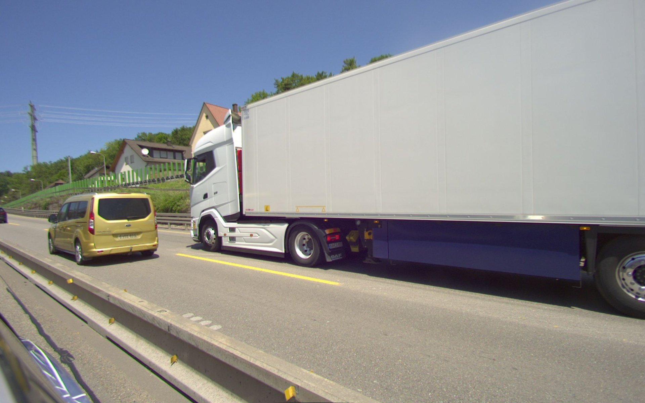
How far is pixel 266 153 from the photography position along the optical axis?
28.5ft

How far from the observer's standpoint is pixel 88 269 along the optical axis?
792 centimetres

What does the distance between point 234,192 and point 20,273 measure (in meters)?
4.84

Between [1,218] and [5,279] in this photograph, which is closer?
[5,279]

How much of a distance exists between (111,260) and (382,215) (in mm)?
5741

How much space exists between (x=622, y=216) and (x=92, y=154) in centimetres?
6097

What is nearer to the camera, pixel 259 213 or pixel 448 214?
pixel 448 214

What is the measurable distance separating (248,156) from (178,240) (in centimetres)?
268

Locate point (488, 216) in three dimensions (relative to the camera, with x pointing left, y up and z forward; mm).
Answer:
(-2548, -227, 4984)

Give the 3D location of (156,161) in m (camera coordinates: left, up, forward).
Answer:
(26.89, 6.33, 56.05)

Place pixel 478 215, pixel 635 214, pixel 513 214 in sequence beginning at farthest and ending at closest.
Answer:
pixel 478 215
pixel 513 214
pixel 635 214

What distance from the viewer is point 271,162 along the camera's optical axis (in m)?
8.74

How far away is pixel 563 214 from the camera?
443 centimetres

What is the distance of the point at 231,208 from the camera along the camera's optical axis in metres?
9.40

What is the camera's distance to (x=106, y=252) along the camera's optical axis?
7113mm

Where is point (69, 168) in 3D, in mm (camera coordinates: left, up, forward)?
(47834, 6055, 64611)

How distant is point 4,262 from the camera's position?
8.58 m

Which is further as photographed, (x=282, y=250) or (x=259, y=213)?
(x=259, y=213)

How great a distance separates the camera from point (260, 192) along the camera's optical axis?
852 cm

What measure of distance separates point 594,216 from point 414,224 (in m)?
4.10

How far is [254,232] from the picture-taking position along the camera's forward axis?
868cm

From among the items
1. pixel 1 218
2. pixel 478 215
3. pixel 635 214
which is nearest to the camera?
pixel 635 214

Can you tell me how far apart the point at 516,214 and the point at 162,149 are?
60790 mm
